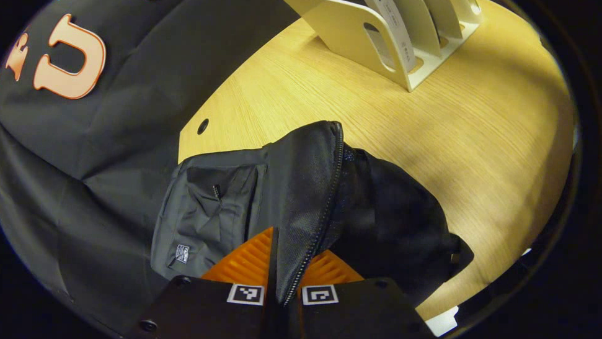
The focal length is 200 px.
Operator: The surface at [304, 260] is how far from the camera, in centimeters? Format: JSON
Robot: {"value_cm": 9.7}
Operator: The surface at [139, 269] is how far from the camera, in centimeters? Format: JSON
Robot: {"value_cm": 44.2}
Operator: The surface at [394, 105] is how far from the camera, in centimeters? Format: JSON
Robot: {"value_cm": 21.9}
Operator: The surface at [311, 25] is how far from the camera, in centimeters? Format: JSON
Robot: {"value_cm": 24.2}
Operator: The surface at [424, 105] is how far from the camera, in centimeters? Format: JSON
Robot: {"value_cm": 19.7}
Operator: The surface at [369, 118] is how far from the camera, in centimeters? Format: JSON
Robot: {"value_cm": 23.2}
